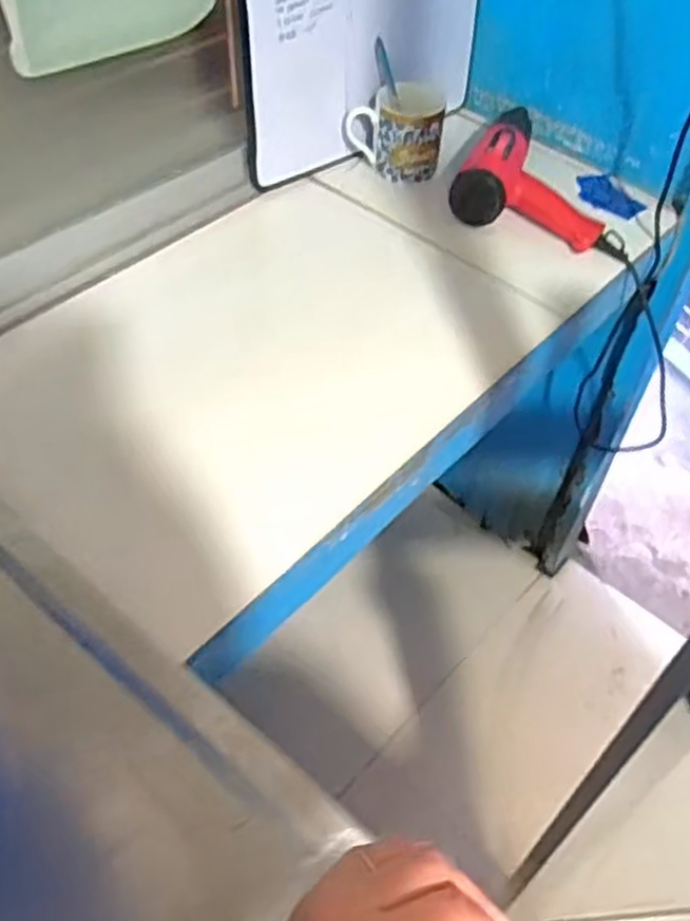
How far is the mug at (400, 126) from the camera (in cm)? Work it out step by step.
Endpoints: (341, 127), (444, 127)
Real size ≈ 13.6 cm
Size in pixels = 444 − 341 = 103 px
Focal length ≈ 800 px
Distance from the camera = focal length × real size ÷ size in pixels = 800 × 13.6 ÷ 103 = 105.6 cm
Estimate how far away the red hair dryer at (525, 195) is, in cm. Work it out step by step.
Endpoints: (508, 109), (621, 262)
Real size ≈ 24.2 cm
Size in pixels = √((621 − 508)² + (262 − 109)²) = 190 px
Distance from the camera = focal length × real size ÷ size in pixels = 800 × 24.2 ÷ 190 = 101.9 cm
